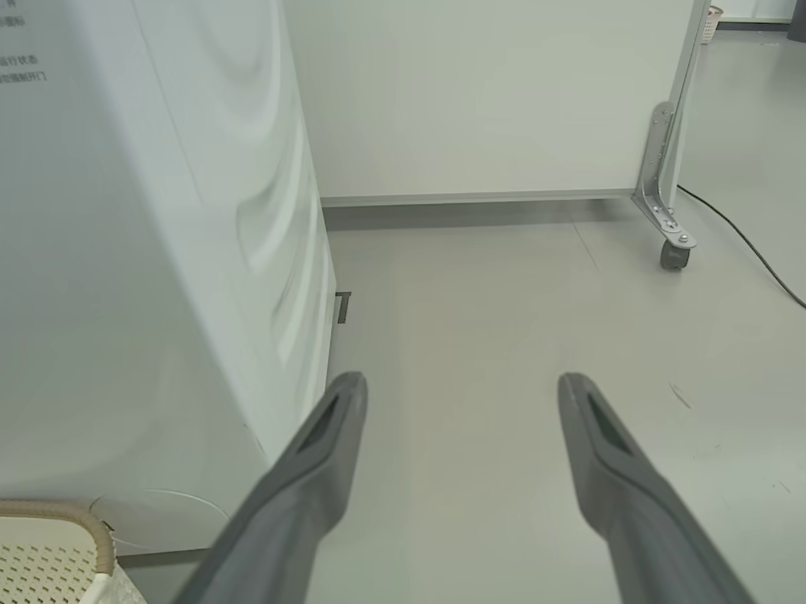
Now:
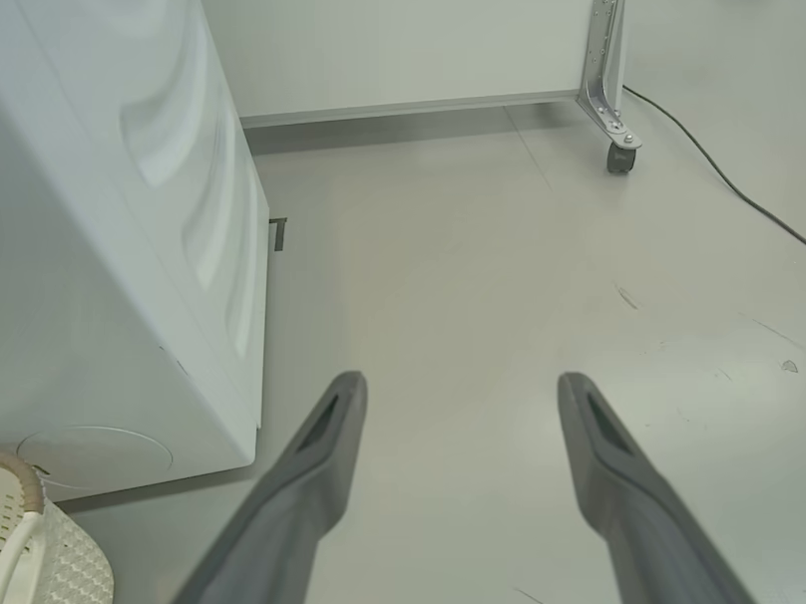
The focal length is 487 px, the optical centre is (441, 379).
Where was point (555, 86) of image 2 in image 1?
[612, 184]
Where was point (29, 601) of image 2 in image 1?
out of view
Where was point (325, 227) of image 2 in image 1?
[386, 304]
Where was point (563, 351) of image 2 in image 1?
hidden
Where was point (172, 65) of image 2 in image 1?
[274, 165]
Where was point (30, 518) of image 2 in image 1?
[102, 580]
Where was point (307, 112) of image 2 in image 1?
[379, 198]
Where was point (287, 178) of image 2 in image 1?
[356, 256]
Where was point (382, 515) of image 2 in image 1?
[425, 602]
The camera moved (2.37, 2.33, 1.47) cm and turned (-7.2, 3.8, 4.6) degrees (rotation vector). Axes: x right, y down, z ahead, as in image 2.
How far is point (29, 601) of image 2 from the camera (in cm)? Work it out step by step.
Match in image 1: out of view, so can't triangulate
Depth ≈ 27.6 cm
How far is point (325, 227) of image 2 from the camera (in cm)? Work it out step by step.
Match in image 1: (386, 304)
Lens distortion: small
Without the rotation = (386, 304) rotated by (7.2, -3.8, -4.6) degrees = (342, 245)
Disparity in y = 245 - 227 = 18 px
Pixels from centre = 245 - 379 = -134 px
Depth = (focal length × move down - pixels from centre × move ahead) / disparity = (487 × 2.33 - (-134) × 1.47) / 18 = (1134.71 - (-196.98)) / 18 = 1331.69 / 18 = 74.0 cm
